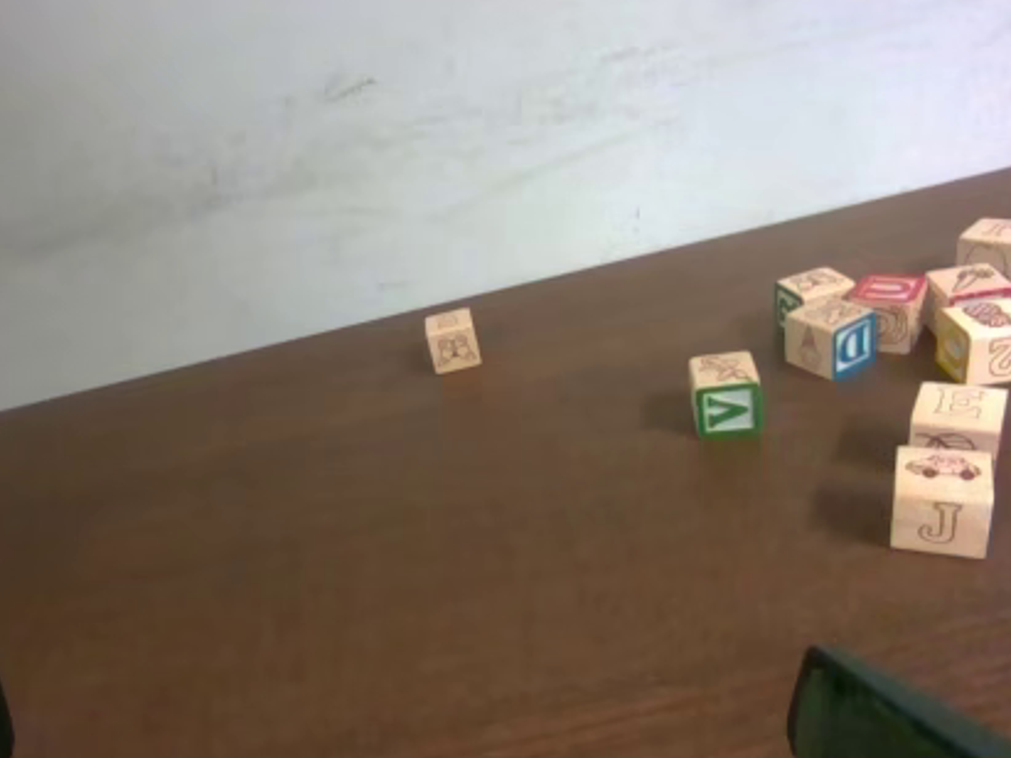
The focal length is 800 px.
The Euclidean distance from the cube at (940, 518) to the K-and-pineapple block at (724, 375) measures 4.7 inches.
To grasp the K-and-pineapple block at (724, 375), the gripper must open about 1.2 inches.
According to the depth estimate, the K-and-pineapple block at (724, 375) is 15.3 inches from the camera.
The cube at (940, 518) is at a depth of 11.5 inches.
